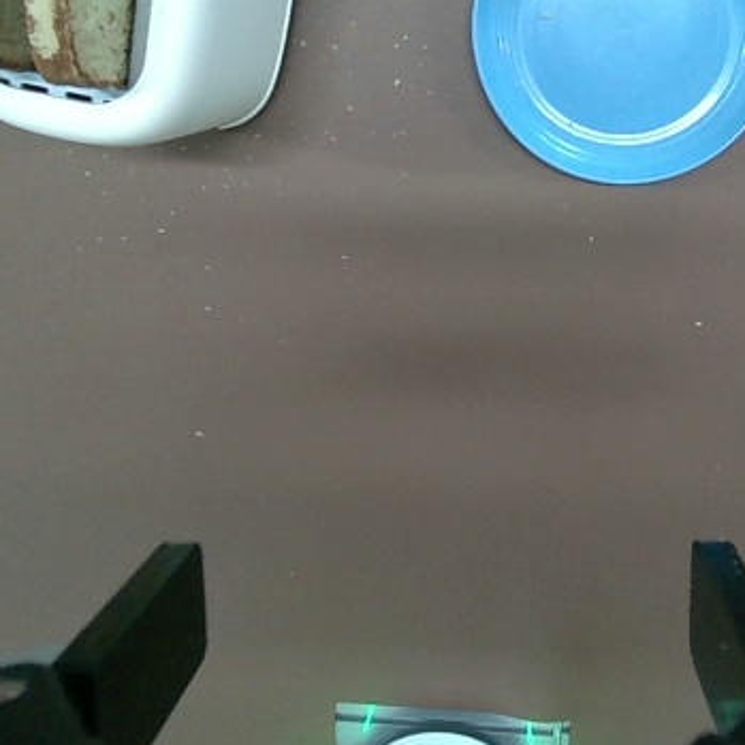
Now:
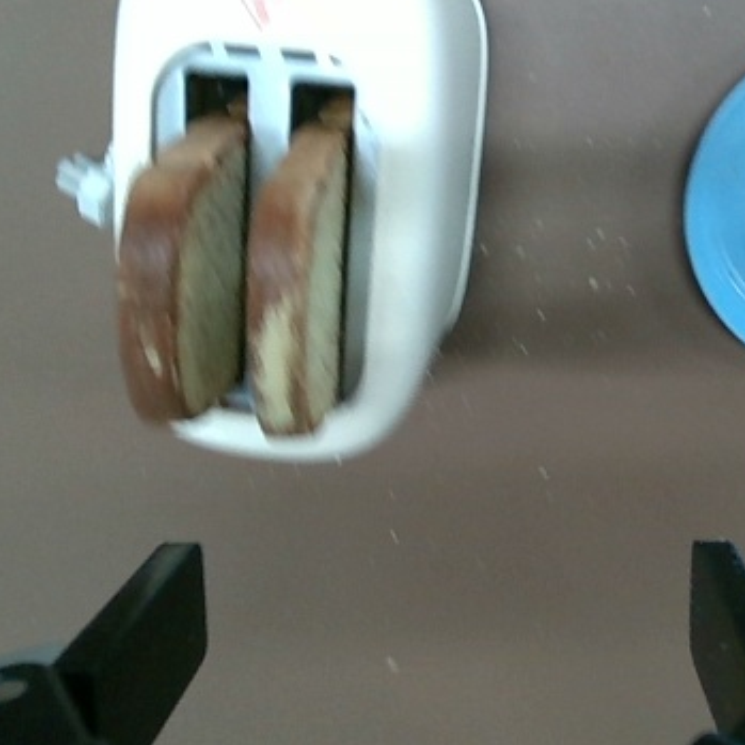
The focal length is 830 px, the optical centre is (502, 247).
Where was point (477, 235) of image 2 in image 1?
[298, 30]
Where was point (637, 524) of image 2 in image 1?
[425, 312]
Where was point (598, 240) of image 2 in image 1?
[404, 43]
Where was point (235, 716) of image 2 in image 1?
[53, 476]
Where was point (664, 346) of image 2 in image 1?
[456, 147]
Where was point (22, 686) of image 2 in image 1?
on the gripper
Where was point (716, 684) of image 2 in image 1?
on the gripper
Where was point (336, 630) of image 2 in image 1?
[151, 397]
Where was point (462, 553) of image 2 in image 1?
[269, 330]
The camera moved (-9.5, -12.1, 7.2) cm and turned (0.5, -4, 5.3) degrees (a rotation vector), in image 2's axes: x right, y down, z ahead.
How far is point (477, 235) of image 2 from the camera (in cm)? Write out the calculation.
Same point in image 1: (298, 30)
Lens distortion: small
Corrected for the turn = (298, 30) rotated by (-0.5, 4, -5.3) degrees = (340, 58)
Shift in y = 58 - 235 = -177 px
Pixels from centre = 58 - 247 = -189 px
Depth = (focal length · move down - pixels from centre · move ahead) / shift = (830 · (-12.1) - (-189) · 7.2) / (-177) = (-10043 - (-1360.8)) / (-177) = -8682.2 / (-177) = 49.1 cm
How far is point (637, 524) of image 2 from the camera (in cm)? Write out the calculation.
Same point in image 1: (425, 312)
Lens distortion: small
Corrected for the turn = (425, 312) rotated by (-0.5, 4, -5.3) degrees = (490, 323)
Shift in y = 323 - 524 = -201 px
Pixels from centre = 323 - 247 = 76 px
Depth = (focal length · move down - pixels from centre · move ahead) / shift = (830 · (-12.1) - 76 · 7.2) / (-201) = (-10043 - 547.2) / (-201) = -10590.2 / (-201) = 52.7 cm
